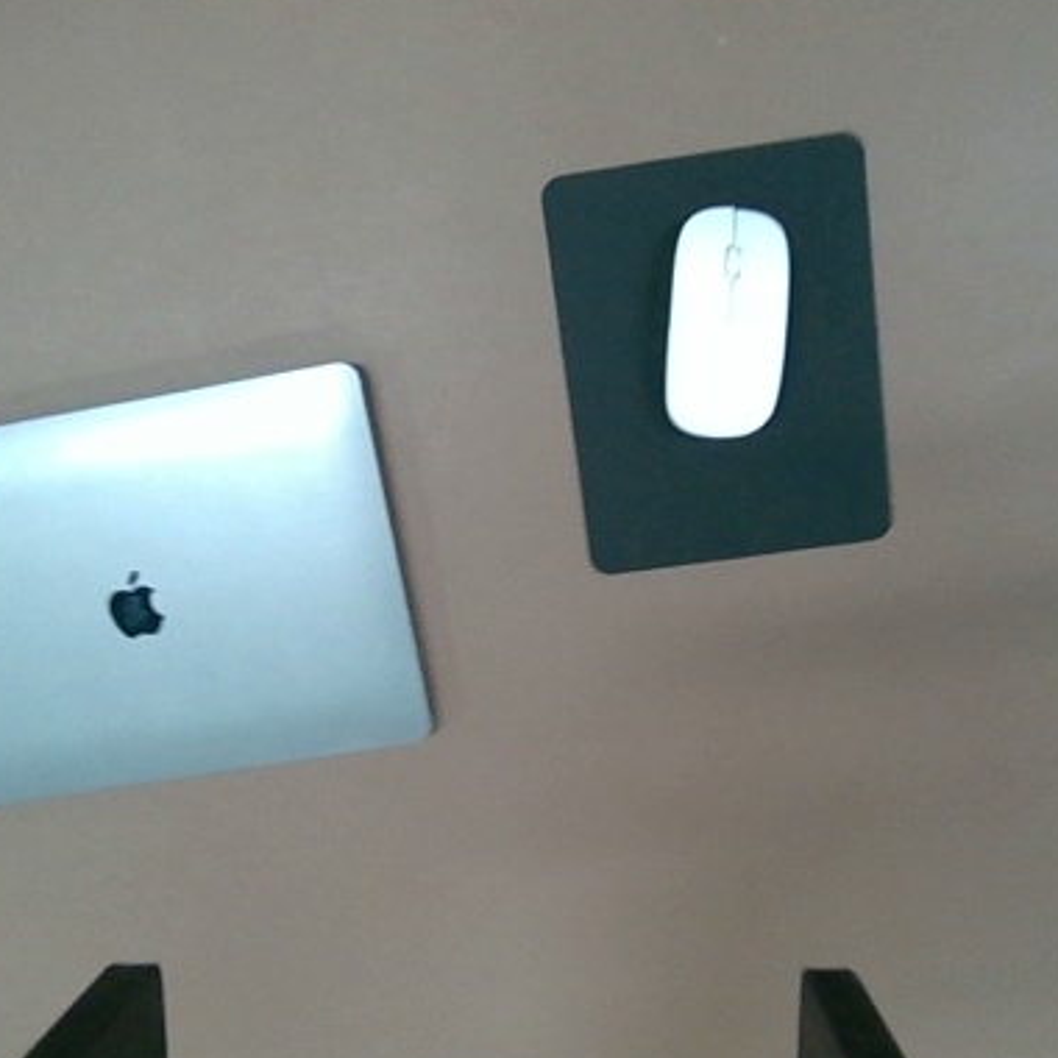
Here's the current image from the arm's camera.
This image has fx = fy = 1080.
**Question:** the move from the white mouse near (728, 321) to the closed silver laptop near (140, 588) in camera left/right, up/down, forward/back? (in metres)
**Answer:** left by 0.317; down by 0.132; forward by 0.061

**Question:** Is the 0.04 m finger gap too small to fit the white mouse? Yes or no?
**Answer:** Yes.

